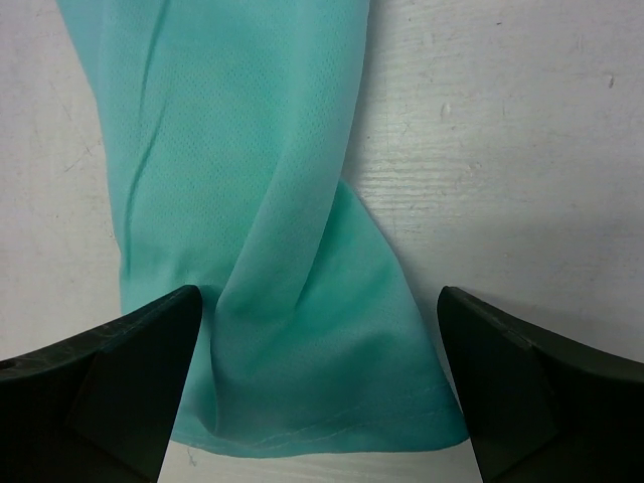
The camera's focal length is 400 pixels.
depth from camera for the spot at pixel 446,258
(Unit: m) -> 0.150 m.
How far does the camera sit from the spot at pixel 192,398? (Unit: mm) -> 158 mm.
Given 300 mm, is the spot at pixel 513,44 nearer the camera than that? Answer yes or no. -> Yes.
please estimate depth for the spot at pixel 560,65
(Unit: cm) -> 13.6 cm.
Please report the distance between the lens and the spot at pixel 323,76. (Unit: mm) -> 139 mm.
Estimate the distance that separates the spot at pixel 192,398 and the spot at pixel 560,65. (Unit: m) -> 0.184 m.
